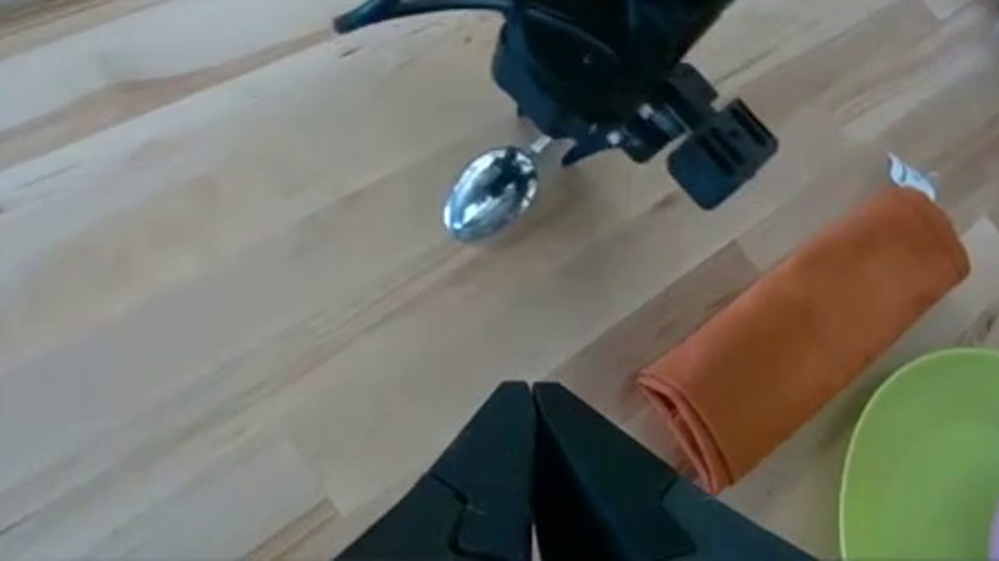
Looking at the cloth at (737, 387) and the plate at (973, 411), the one further back is the plate.
The silver spoon at (499, 185) lies at roughly 399 mm from the camera.
From the image, the width of the cloth at (737, 387) is estimated at 74 mm.
Edge to edge, the silver spoon at (499, 185) spans 40 mm.
Tip to tip, the silver spoon at (499, 185) measures about 63 mm.
